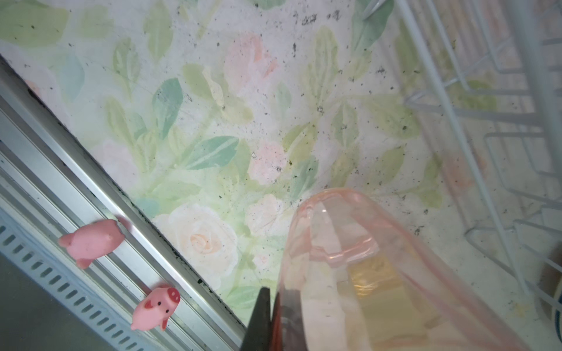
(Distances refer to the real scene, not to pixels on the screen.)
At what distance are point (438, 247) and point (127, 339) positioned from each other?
1.213 ft

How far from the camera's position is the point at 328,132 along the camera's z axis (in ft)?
0.58

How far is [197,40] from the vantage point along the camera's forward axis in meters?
0.16

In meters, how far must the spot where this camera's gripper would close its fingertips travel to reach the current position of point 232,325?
0.18

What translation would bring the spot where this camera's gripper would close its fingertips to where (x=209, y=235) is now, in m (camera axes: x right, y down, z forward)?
(-0.066, -0.003, 0.107)

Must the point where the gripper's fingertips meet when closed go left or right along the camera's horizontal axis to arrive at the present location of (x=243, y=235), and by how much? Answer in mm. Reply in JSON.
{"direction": "left", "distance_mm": 31}

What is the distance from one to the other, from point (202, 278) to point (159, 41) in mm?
212

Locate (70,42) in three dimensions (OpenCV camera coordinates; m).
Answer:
(-0.161, -0.106, 0.155)

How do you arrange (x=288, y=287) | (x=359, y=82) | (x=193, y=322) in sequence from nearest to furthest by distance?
1. (x=288, y=287)
2. (x=359, y=82)
3. (x=193, y=322)

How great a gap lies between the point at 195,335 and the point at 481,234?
34.0cm

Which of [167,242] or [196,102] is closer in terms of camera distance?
[196,102]

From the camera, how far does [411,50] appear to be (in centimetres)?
16.2

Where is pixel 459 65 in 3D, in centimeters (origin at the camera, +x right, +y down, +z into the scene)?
(15.5, -9.5, 16.6)

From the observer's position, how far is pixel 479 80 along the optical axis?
0.17 m

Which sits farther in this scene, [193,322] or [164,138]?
[193,322]

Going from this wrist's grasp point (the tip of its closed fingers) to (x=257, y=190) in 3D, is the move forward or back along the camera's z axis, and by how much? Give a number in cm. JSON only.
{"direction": "forward", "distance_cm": 9.6}

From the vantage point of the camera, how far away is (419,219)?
20.3cm

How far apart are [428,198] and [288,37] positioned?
194mm

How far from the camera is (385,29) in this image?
6.22 inches

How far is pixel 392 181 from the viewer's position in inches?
7.55

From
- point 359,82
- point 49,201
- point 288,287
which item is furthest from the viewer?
point 49,201

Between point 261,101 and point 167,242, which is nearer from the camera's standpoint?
point 261,101

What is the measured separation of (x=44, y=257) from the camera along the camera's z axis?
20.2 centimetres

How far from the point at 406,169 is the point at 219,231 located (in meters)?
0.19

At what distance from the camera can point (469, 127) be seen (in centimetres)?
18.0

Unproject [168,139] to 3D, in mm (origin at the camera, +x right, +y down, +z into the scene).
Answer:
(-96, -38, 176)
